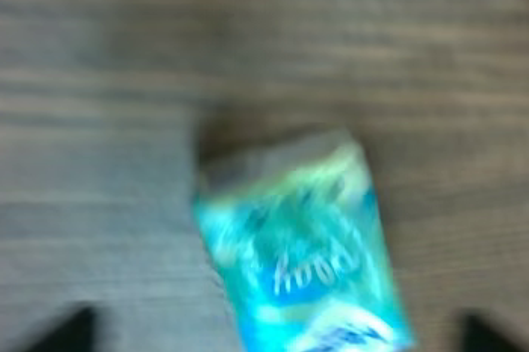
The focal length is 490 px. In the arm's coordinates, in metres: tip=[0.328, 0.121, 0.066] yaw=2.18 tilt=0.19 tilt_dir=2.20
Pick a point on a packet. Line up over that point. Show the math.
Packet: at (287, 218)
Going straight down, the gripper lands at: (261, 208)
Offset right in the picture ≈ 0.008 m
Offset up in the picture ≈ -0.004 m
Picture right, in the arm's axes = (cos(yaw), sin(yaw)) = (cos(2.18), sin(2.18)) = (-0.572, 0.820)
Picture up, in the arm's axes = (-sin(yaw), cos(yaw)) = (-0.820, -0.572)
Move = offset right * picture right + offset up * picture up = 0.008 * (-0.572, 0.820) + (-0.004) * (-0.820, -0.572) = (-0.001, 0.009) m
Goal = tip + move = (0.328, 0.121) + (-0.001, 0.009) = (0.327, 0.130) m
Length of the move = sqrt((-0.001)^2 + 0.009^2) = 0.009 m
Lined up already (within 0.02 m)? 0.009 < 0.02, so yes
